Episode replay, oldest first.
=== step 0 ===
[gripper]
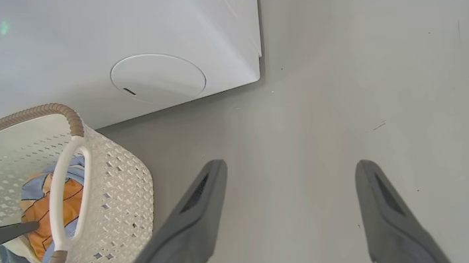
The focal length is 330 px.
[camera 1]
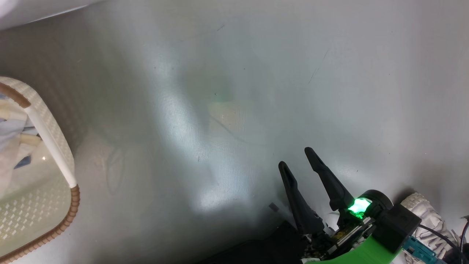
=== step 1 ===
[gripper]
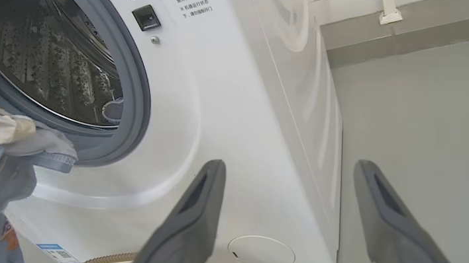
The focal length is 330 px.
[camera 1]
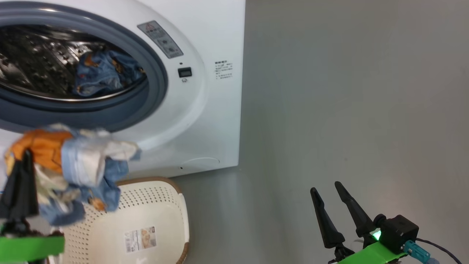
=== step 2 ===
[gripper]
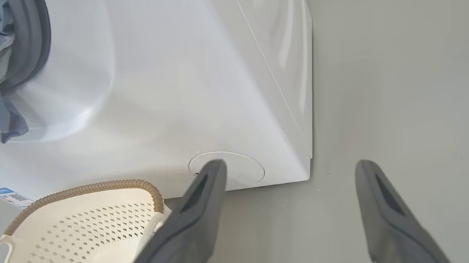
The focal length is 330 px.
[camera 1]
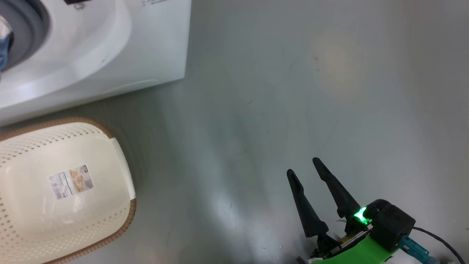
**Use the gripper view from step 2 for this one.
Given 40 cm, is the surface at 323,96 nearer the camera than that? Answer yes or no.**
No.

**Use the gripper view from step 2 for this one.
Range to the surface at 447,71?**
About 47.7 cm.

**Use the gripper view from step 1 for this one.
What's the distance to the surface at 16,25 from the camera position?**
About 62.7 cm.

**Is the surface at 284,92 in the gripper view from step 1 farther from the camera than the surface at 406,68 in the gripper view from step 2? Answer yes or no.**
No.

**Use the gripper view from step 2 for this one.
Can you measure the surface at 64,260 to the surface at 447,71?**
About 69.4 cm.

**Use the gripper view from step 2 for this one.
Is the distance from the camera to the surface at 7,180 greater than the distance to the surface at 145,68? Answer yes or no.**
Yes.

